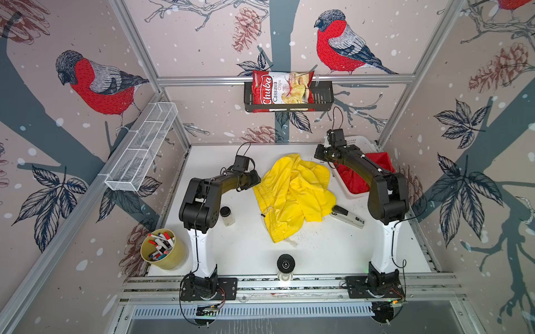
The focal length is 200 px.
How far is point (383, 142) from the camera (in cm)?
125.5
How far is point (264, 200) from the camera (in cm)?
96.6
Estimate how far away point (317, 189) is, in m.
0.957
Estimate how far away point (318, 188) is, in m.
0.961
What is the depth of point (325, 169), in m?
1.087
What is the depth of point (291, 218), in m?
0.888
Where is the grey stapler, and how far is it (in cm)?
(337, 211), 90.4 cm
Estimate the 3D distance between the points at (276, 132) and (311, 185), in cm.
43.5
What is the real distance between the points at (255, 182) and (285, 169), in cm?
18.0
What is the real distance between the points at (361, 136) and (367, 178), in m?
0.578
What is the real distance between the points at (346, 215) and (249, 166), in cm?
55.4
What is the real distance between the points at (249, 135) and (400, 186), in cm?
88.3
